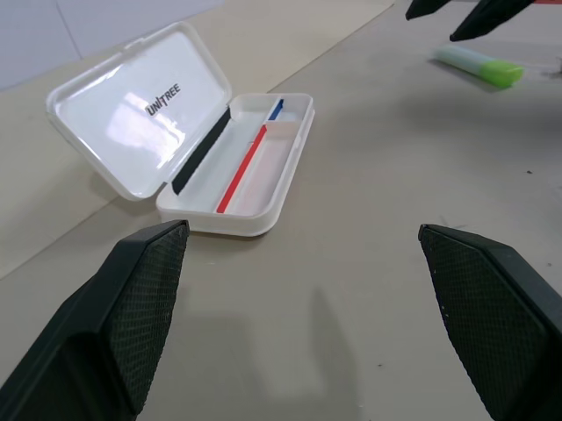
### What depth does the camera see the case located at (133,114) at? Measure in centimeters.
around 26.1 centimeters

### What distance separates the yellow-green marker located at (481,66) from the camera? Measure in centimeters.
around 39.2 centimeters

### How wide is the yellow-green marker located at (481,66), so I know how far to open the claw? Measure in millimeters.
around 26 millimeters

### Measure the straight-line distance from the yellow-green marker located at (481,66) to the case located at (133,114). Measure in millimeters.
around 378 millimeters

